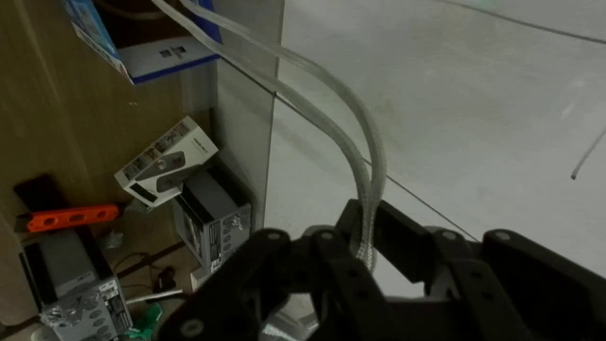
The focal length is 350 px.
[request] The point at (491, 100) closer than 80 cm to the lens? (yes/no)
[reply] yes
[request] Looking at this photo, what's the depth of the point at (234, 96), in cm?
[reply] The camera is 85.3 cm from the point at (234, 96).
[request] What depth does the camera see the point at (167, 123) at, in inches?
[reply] The depth is 34.7 in.
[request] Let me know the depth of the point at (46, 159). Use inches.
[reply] Around 28.7 in.
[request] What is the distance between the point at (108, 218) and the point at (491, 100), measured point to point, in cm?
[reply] approx 88.4 cm
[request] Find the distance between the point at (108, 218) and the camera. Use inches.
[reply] Maybe 34.8 in.
